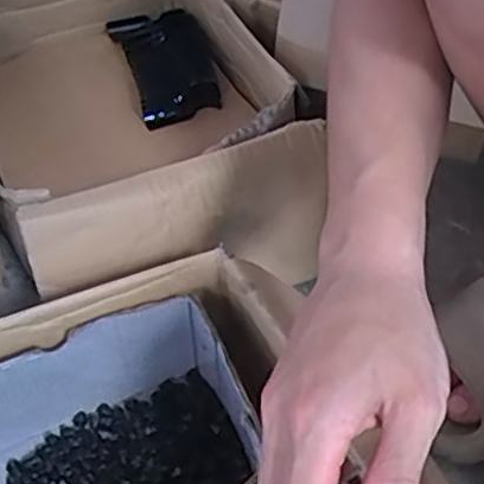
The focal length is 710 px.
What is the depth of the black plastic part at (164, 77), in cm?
79.8
